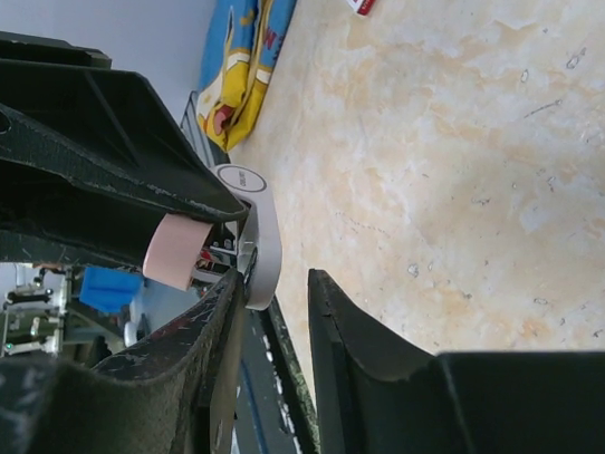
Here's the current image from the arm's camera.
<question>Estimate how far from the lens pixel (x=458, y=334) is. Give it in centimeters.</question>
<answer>The depth is 25.5 cm.</answer>
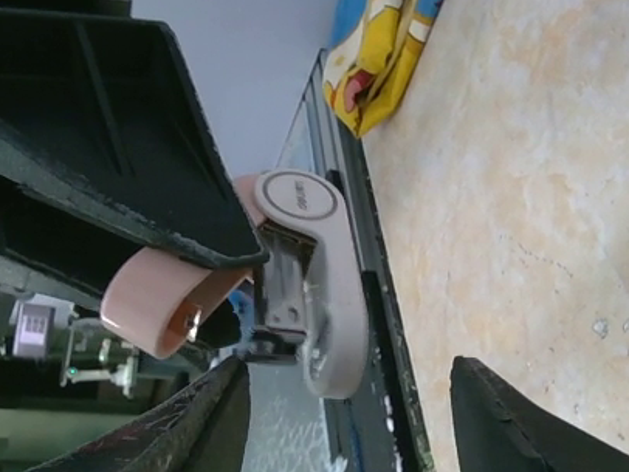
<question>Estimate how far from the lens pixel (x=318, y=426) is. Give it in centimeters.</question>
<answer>The depth is 56.5 cm.</answer>
